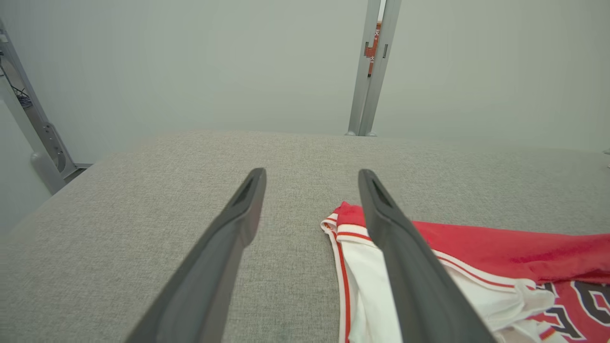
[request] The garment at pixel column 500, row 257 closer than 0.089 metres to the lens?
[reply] no
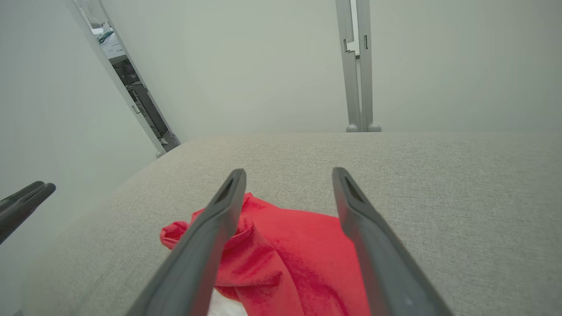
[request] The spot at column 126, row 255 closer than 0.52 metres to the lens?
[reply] yes
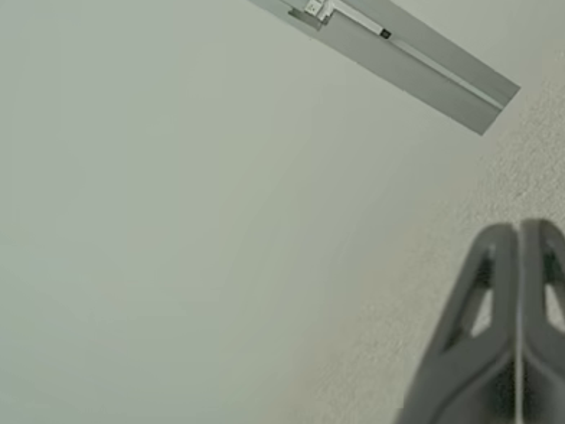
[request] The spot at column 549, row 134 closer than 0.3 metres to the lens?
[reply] no
